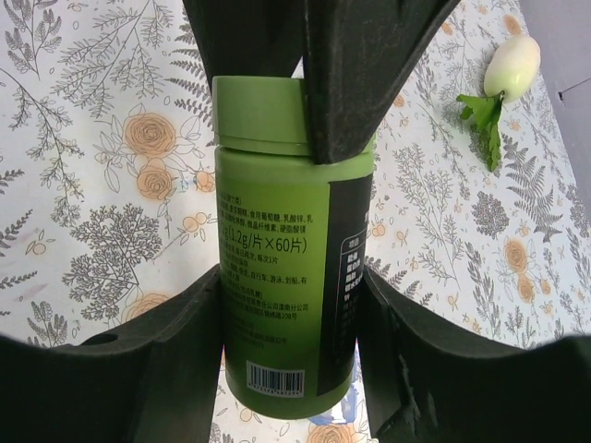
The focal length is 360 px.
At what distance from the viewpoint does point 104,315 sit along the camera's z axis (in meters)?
0.248

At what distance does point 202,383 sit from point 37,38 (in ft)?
1.007

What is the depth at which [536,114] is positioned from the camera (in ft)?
1.752

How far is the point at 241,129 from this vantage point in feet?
0.303

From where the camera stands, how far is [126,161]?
0.279 meters

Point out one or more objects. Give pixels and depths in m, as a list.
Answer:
- green pill bottle (278,212): 0.096 m

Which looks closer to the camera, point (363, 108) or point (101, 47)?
point (363, 108)

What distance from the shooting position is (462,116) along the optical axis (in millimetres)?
453

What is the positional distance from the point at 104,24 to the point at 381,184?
289 mm

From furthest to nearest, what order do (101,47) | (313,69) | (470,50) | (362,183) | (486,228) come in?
1. (470,50)
2. (486,228)
3. (101,47)
4. (362,183)
5. (313,69)

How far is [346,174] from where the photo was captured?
3.79 inches

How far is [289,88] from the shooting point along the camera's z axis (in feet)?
0.280

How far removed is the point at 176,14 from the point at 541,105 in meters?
0.530

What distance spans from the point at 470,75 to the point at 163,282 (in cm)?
47.4

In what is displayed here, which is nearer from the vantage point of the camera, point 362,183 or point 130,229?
point 362,183

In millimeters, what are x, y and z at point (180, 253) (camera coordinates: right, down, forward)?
(-89, 21, 279)

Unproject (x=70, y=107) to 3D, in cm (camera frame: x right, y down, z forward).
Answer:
(-17.1, -9.0, 27.2)

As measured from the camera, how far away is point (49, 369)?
0.045 metres
